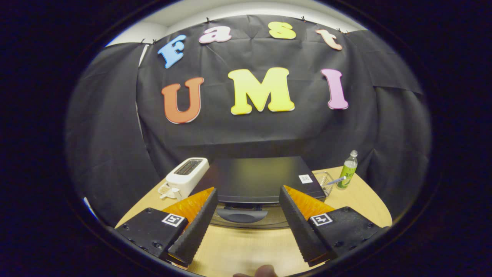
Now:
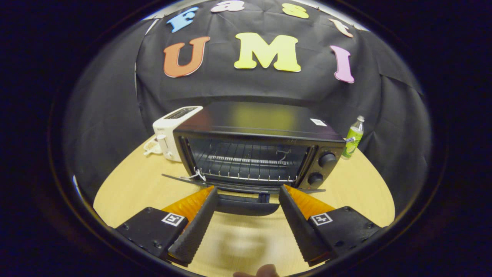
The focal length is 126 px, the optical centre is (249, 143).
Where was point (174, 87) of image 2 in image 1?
[178, 134]
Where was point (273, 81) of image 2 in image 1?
[269, 124]
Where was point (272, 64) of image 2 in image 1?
[266, 106]
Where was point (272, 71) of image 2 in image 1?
[267, 113]
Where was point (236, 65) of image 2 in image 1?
[232, 111]
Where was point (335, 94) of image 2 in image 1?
[331, 123]
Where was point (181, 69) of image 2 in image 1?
[182, 115]
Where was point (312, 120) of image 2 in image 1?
[300, 177]
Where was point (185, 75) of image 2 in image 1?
[187, 122]
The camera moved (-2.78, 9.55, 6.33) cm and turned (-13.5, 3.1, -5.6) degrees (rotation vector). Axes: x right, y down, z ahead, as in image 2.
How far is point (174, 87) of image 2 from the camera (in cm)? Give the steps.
Same point in image 1: (178, 134)
Lens distortion: too large to triangulate
Depth by eye ≈ 53.5 cm
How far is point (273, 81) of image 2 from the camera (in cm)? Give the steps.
Same point in image 1: (269, 124)
Lens distortion: too large to triangulate
Depth by eye ≈ 53.5 cm
